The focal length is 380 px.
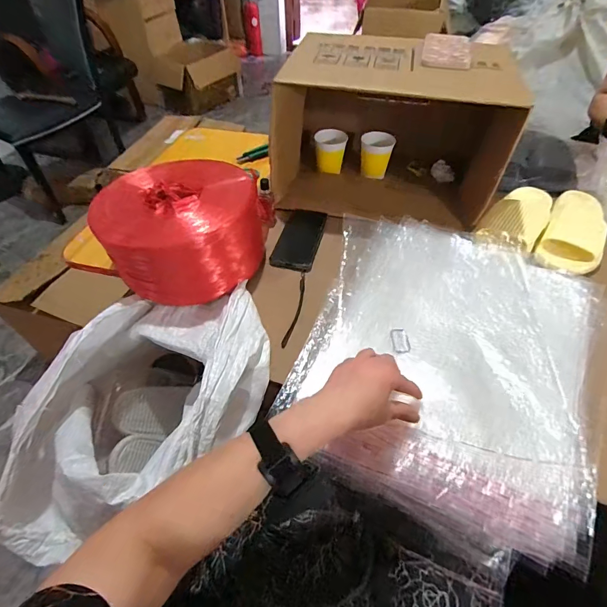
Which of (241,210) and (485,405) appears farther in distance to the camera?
(241,210)

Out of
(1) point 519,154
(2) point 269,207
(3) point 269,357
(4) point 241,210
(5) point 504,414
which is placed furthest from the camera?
(1) point 519,154

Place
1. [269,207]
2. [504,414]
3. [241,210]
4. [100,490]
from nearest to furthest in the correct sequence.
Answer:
1. [100,490]
2. [504,414]
3. [241,210]
4. [269,207]

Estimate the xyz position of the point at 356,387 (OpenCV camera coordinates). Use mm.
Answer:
(57, 92, 408)

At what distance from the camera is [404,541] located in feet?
1.635

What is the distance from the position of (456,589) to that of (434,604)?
32 millimetres

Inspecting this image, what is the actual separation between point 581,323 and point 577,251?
0.196 m

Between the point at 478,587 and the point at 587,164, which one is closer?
the point at 478,587

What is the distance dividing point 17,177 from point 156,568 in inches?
90.44

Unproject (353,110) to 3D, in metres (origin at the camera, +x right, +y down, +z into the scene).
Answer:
(0.114, -0.445, 0.892)

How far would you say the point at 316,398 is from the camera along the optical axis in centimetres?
40.0

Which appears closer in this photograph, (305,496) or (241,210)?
(305,496)

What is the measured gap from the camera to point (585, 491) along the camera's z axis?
0.420 m

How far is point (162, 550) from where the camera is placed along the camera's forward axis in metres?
0.310

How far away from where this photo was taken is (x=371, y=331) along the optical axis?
560 mm

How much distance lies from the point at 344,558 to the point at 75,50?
2542 mm

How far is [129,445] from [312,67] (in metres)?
0.717

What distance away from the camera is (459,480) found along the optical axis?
429mm

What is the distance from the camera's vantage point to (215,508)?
0.334 m

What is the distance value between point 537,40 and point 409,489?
2.757 m

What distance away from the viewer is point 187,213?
58.8 cm

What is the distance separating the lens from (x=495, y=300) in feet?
1.934

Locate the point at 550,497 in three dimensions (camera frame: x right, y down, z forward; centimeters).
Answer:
(26.9, 21.2, 41.4)
